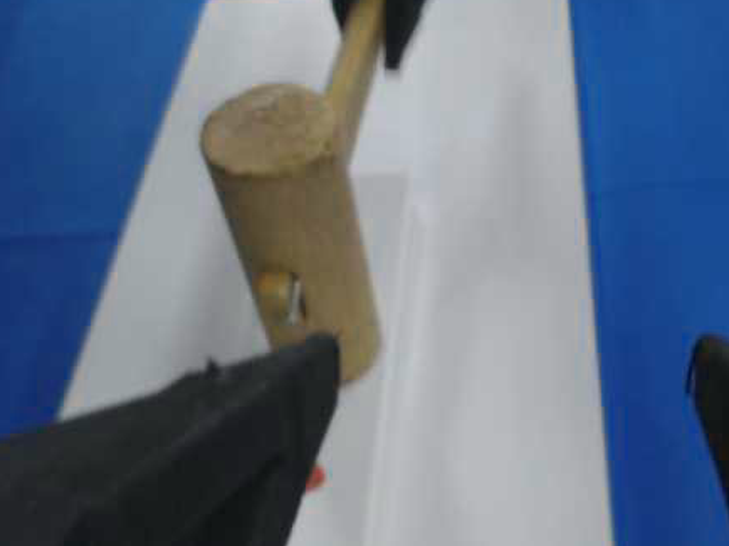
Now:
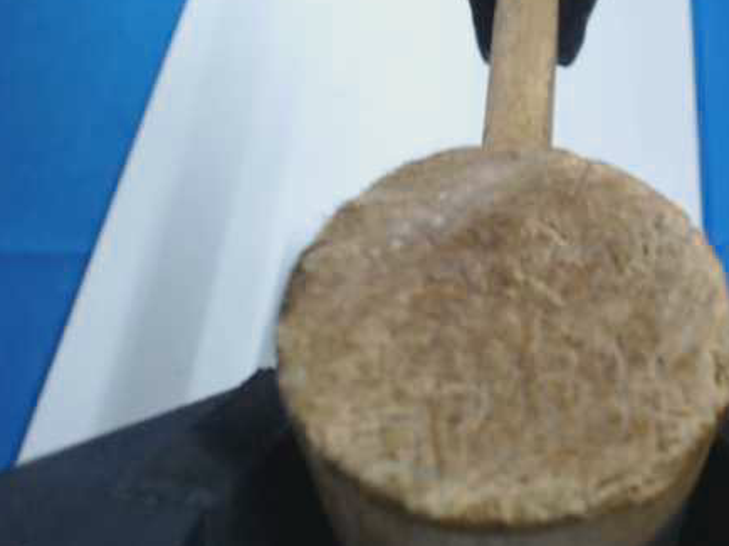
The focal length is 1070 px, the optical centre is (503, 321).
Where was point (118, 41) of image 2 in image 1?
[136, 90]
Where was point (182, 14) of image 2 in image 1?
[185, 70]
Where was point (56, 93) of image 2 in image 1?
[90, 127]
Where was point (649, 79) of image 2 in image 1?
[543, 89]
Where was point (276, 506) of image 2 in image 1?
on the gripper
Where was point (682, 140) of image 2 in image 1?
[568, 126]
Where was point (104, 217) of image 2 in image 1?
[134, 205]
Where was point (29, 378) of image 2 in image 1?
[84, 312]
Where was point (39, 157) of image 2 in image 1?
[80, 170]
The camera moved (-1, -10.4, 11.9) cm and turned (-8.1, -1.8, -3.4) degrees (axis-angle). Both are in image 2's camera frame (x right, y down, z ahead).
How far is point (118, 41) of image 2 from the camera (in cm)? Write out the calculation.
Match in image 1: (136, 90)
Lens distortion: small
Corrected for the turn = (136, 90) rotated by (8.1, 1.8, 3.4) degrees = (178, -93)
Shift in y = -93 − 41 = -134 px
Pixels from centre = -93 − 321 = -414 px
Depth = (focal length × move down − pixels from centre × move ahead) ÷ shift = (1070 × (-10.4) − (-414) × 11.9) ÷ (-134) = (-11128 − (-4926.6)) ÷ (-134) = -6201.4 ÷ (-134) = 46.3 cm
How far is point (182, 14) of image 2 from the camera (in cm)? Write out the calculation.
Match in image 1: (185, 70)
Lens distortion: small
Corrected for the turn = (185, 70) rotated by (8.1, 1.8, 3.4) degrees = (228, -112)
Shift in y = -112 − 14 = -126 px
Pixels from centre = -112 − 321 = -433 px
Depth = (focal length × move down − pixels from centre × move ahead) ÷ shift = (1070 × (-10.4) − (-433) × 11.9) ÷ (-126) = (-11128 − (-5152.7)) ÷ (-126) = -5975.3 ÷ (-126) = 47.4 cm
